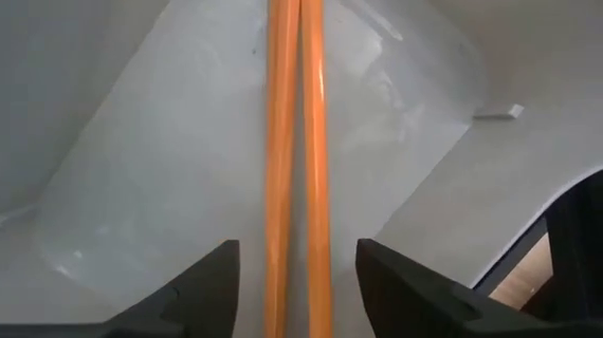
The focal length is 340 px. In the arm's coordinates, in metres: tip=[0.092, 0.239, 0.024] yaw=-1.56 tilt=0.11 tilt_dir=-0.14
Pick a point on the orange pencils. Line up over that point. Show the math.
Orange pencils: at (281, 158)
Where the gripper would land: (290, 216)
Error right in the image ≈ -0.004 m
Error up in the image ≈ 0.023 m
Image right, in the arm's axes = (cos(yaw), sin(yaw)) = (cos(-1.56), sin(-1.56)) = (0.011, -1.000)
Image up, in the arm's axes = (-sin(yaw), cos(yaw)) = (1.000, 0.011)
Move = error right · image right + error up · image up = -0.004 · (0.011, -1.000) + 0.023 · (1.000, 0.011) = (0.023, 0.004) m
Target = tip + move = (0.092, 0.239) + (0.023, 0.004) = (0.115, 0.243) m
Distance to move = √(0.023² + 0.004²) = 0.023 m
Lined up before the move (within 0.02 m)? 0.023 ≥ 0.02, so no
